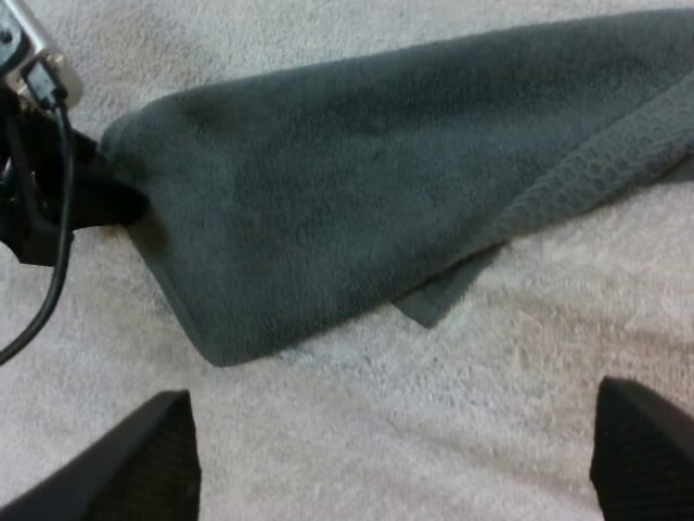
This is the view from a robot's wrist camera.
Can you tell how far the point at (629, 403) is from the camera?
3.8 inches.
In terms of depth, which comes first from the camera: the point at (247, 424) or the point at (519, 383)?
The point at (519, 383).
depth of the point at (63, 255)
12.1 inches.
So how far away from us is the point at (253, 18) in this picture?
15.2 inches.
